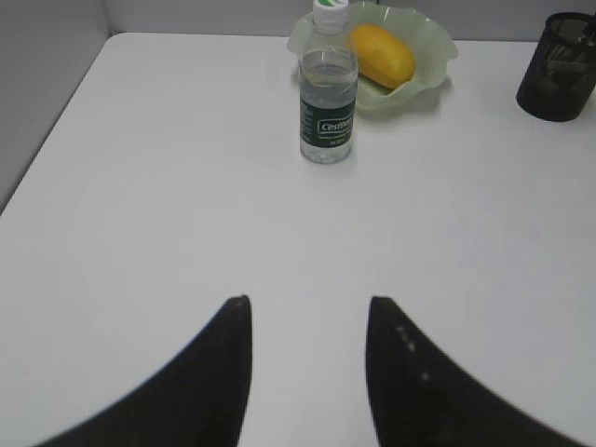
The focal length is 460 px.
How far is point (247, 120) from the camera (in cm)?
56.2
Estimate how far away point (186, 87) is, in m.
0.608
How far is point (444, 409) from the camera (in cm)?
7.0
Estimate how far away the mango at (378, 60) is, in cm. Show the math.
True size ≈ 5.9 cm
Opposite edges: (368, 77), (393, 36)
Apparent size = √((393 - 368)² + (77 - 36)²) = 48 px
Distance = focal length × true size / apparent size = 460 × 5.9 / 48 = 56.5 cm
